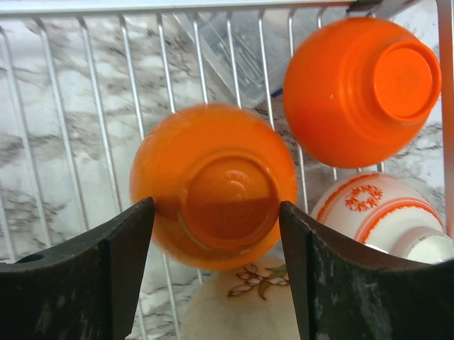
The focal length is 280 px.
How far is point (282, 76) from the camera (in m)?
0.215
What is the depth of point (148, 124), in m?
0.233
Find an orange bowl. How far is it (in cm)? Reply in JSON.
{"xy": [215, 169], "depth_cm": 14.1}
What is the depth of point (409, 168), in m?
0.300
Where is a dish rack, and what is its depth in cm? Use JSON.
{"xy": [37, 10], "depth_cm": 14.7}
